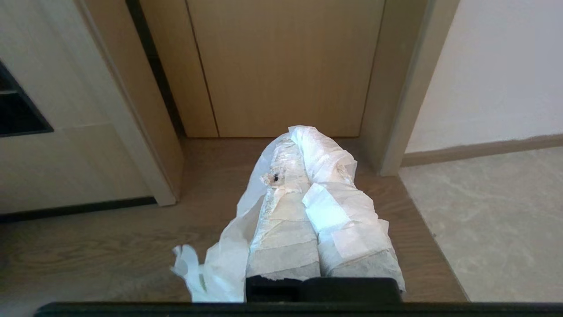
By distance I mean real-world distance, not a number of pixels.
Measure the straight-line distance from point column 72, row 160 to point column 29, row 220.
396 mm
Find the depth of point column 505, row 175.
1110 mm
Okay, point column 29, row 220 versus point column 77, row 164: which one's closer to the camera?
point column 77, row 164
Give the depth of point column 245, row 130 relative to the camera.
1309 mm
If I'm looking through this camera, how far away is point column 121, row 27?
753 mm
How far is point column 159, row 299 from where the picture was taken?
833 mm
